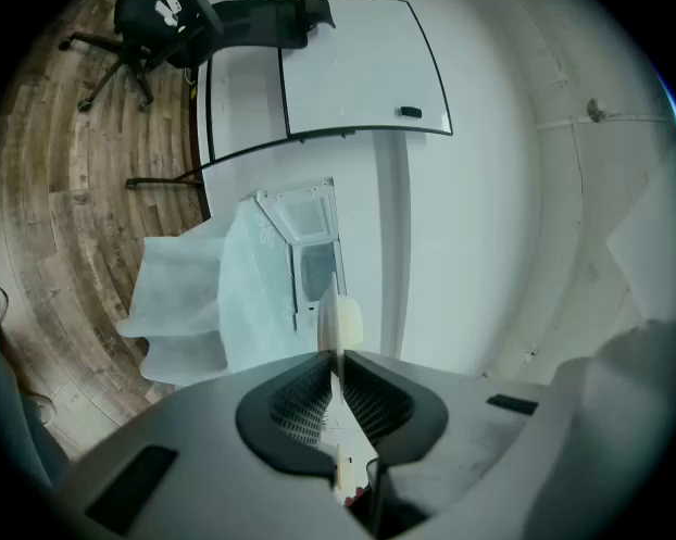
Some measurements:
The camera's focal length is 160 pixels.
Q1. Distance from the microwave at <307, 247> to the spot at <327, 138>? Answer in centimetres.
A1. 73.7 cm.

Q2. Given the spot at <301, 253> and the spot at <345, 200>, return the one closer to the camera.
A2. The spot at <301, 253>.

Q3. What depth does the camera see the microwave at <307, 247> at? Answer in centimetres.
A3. 83.4 cm.

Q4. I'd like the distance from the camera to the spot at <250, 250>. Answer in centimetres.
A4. 42.5 cm.

